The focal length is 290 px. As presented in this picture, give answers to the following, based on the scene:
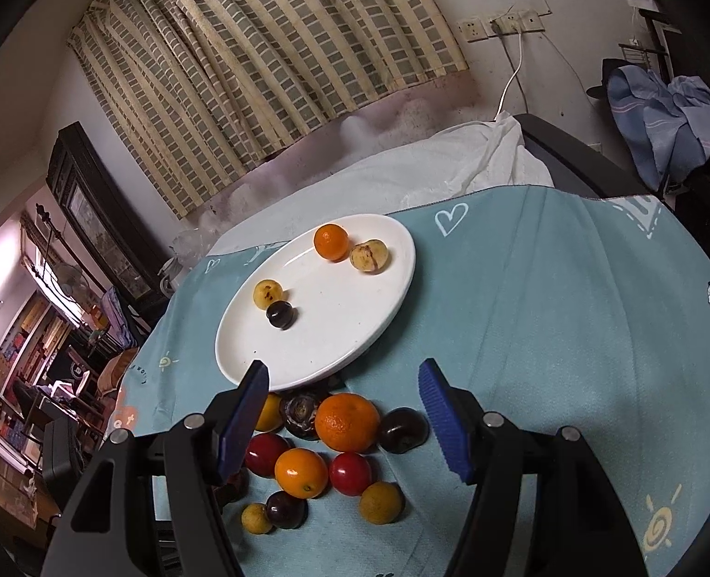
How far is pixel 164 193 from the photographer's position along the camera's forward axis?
115.2cm

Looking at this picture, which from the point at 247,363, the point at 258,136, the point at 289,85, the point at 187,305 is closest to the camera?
the point at 247,363

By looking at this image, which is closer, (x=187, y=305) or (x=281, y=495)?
(x=281, y=495)

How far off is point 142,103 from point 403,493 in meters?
1.55

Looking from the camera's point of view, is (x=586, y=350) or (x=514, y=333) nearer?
(x=586, y=350)

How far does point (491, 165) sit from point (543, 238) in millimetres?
178

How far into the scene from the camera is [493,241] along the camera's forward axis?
0.23 metres

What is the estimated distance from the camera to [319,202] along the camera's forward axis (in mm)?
580

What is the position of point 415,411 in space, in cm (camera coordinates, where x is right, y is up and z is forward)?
(4.0, -8.0, 17.0)

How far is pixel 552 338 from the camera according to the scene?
14.7cm

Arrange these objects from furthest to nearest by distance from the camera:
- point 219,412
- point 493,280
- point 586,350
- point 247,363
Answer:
point 247,363 → point 493,280 → point 586,350 → point 219,412

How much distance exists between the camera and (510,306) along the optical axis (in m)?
0.18

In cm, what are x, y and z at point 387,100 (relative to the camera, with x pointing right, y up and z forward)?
(12.5, 69.6, 87.9)

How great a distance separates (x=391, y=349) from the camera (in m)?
0.23

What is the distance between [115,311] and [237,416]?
2199 mm

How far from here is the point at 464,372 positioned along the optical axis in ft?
0.58

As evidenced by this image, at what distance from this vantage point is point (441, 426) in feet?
0.28

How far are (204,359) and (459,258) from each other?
0.36 metres

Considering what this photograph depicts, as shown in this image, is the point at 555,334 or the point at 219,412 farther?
the point at 555,334

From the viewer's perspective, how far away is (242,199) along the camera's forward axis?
4.085ft

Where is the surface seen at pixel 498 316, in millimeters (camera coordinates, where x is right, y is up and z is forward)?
(103, -20, 184)

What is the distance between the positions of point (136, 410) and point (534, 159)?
0.73 metres

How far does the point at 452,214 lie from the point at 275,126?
80.9 cm
